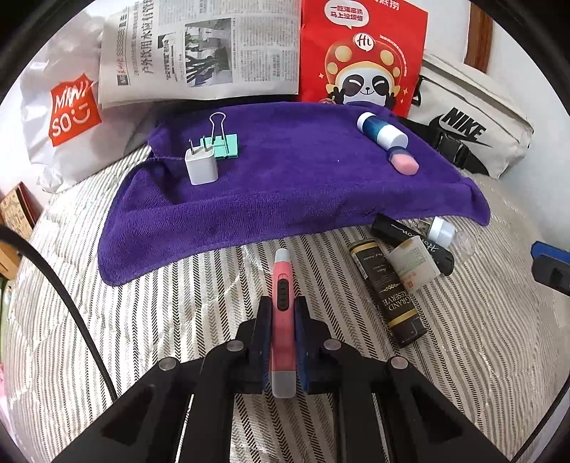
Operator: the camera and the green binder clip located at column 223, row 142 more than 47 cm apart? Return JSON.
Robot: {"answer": false}
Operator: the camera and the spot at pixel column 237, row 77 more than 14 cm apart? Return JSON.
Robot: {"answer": true}
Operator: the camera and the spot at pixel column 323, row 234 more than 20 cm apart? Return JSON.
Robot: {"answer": false}
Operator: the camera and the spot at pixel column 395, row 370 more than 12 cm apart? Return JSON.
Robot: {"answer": false}
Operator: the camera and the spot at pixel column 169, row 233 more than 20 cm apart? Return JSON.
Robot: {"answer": false}
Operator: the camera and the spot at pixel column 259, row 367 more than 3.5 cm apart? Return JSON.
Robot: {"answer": true}
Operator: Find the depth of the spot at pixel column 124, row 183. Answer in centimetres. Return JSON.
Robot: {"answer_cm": 14.0}
